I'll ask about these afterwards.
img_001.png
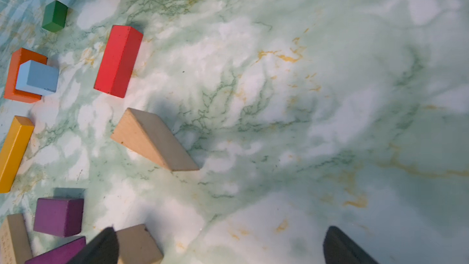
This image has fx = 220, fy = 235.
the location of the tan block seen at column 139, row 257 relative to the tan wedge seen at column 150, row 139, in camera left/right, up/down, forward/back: 0.8 centimetres to the left, 6.9 centimetres down and 0.1 centimetres forward
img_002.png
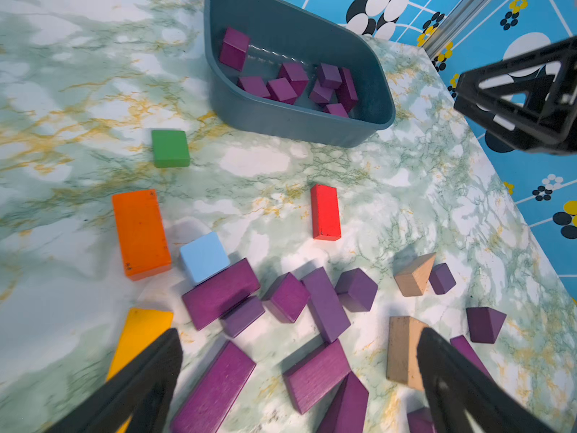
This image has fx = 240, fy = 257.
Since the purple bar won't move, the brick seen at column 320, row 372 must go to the left in the image to meet it.
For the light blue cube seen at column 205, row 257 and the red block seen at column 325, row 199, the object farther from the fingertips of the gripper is the red block.
